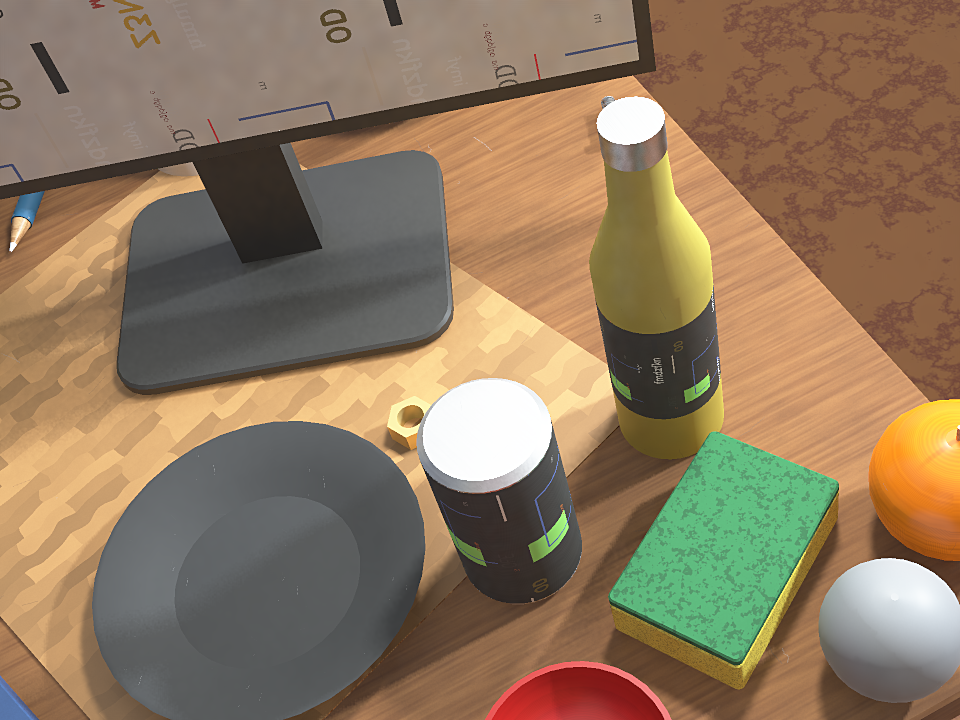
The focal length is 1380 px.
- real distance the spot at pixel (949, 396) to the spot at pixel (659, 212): 47.7 inches.
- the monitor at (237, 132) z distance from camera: 31.9 inches.
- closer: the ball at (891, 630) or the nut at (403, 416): The ball.
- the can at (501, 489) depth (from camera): 25.3 inches.
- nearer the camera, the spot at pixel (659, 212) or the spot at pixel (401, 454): The spot at pixel (659, 212).
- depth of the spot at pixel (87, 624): 30.7 inches.
